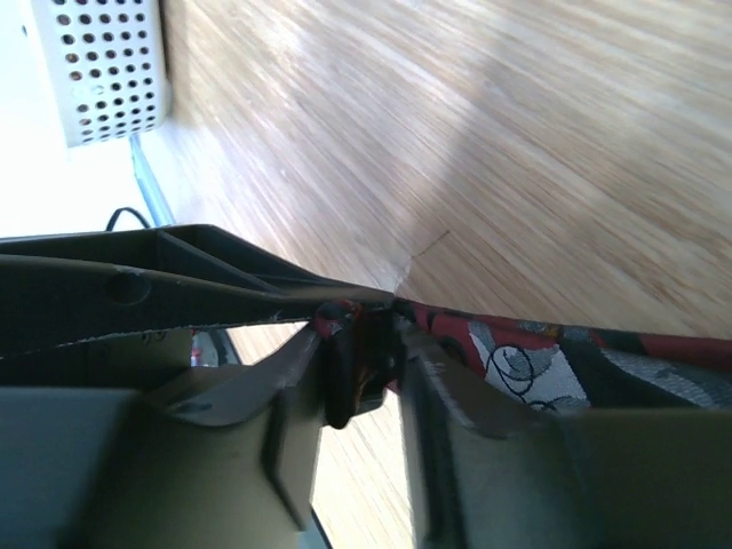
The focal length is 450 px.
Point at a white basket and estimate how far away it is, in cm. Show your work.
Location: (97, 46)
Endpoints: (47, 73), (163, 58)
Apparent size = sqrt((163 - 47)**2 + (73 - 58)**2) = 117 px
Physical size ~ 7.8 cm
Depth = focal length * physical size / apparent size = 450 * 7.8 / 117 = 30.0 cm
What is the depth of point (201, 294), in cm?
11.5
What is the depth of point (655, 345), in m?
0.08
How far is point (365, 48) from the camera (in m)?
0.14
